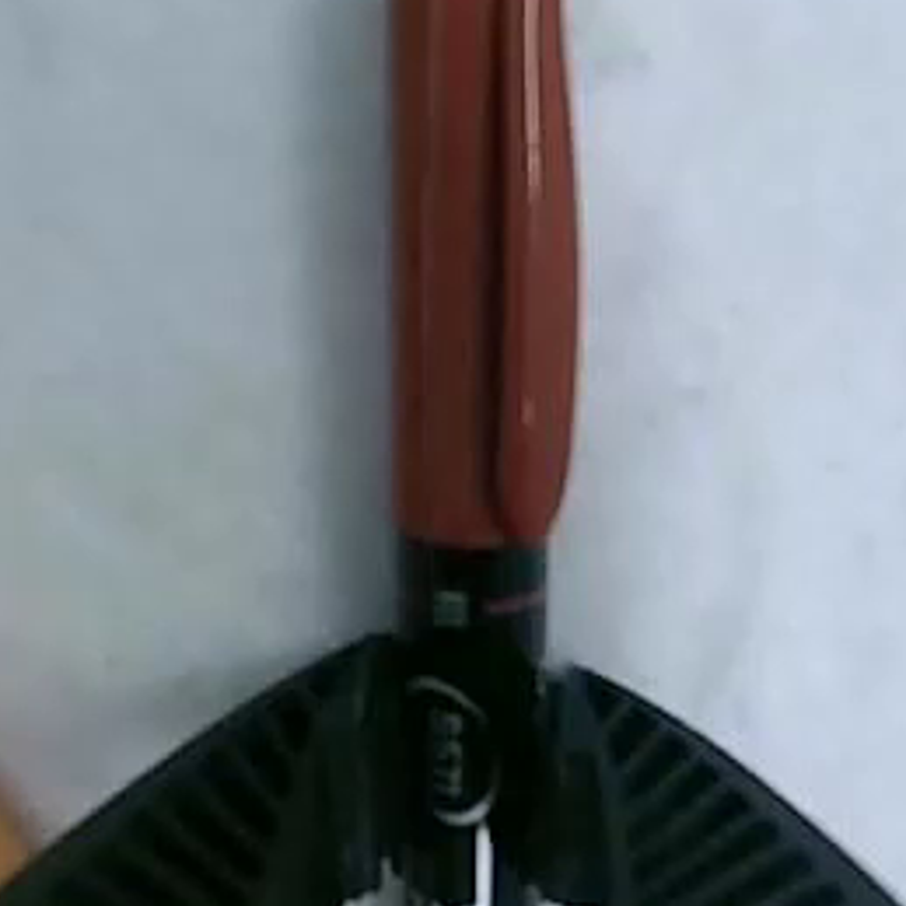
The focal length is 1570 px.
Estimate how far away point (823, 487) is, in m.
0.128
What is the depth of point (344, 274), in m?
0.123
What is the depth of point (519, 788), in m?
0.124
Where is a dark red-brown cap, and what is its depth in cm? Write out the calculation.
Pixel: (477, 40)
Edge pixels: (398, 229), (576, 228)
Span in pixels = √((576 - 398)² + (229 - 228)²) = 178 px
True span ≈ 1.3 cm
Distance from the camera = focal length · true span / span in pixels = 1570 · 1.3 / 178 = 11.5 cm
